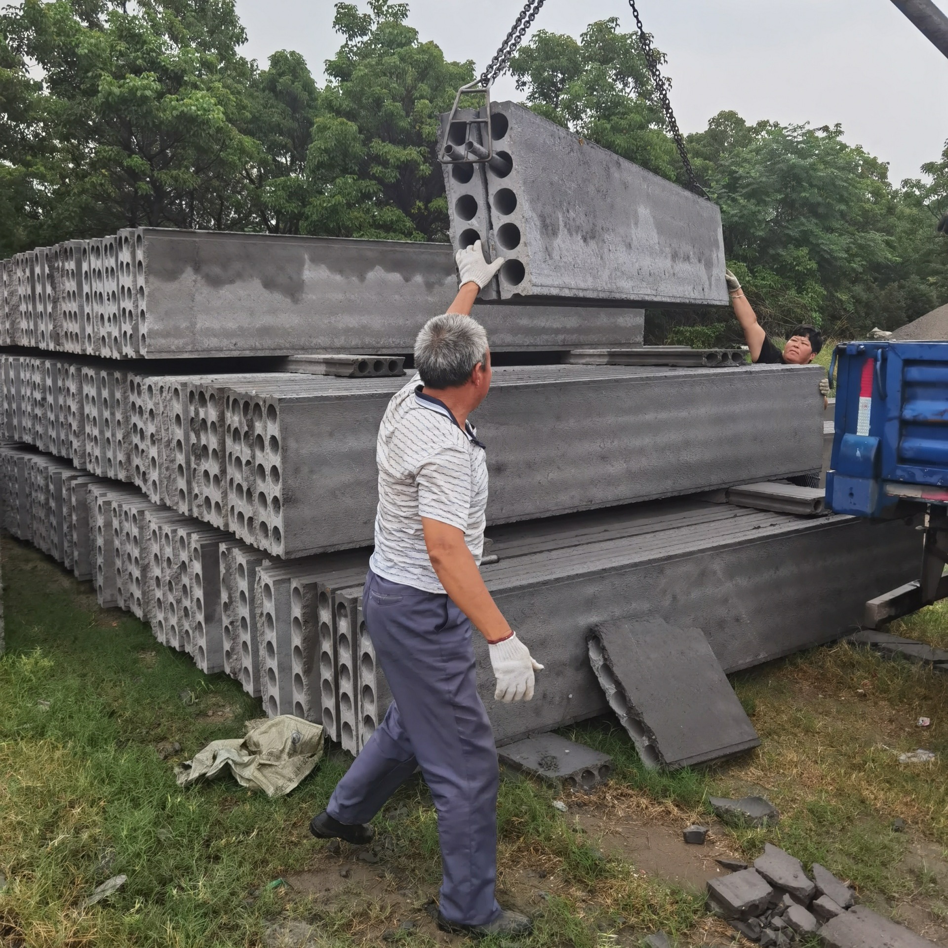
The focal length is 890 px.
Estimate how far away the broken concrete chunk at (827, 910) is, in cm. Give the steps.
Endpoints: (813, 899), (836, 916)
Real size ≈ 10.3 cm
Apparent size = √((836 − 813)² + (916 − 899)²) = 29 px
Depth = focal length × real size / apparent size = 890 × 10.3 / 29 = 316.1 cm
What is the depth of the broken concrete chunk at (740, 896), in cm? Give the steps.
Endpoints: (707, 890), (773, 890)
Real size ≈ 24.4 cm
Apparent size = 773 − 707 = 66 px
Depth = focal length × real size / apparent size = 890 × 24.4 / 66 = 329.0 cm
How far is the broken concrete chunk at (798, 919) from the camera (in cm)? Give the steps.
Endpoints: (786, 909), (816, 931)
Real size ≈ 13.3 cm
Apparent size = √((816 − 786)² + (931 − 909)²) = 37 px
Depth = focal length × real size / apparent size = 890 × 13.3 / 37 = 319.9 cm
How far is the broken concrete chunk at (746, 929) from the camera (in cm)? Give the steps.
Endpoints: (726, 920), (760, 937)
Real size ≈ 13.8 cm
Apparent size = √((760 − 726)² + (937 − 920)²) = 38 px
Depth = focal length × real size / apparent size = 890 × 13.8 / 38 = 323.2 cm
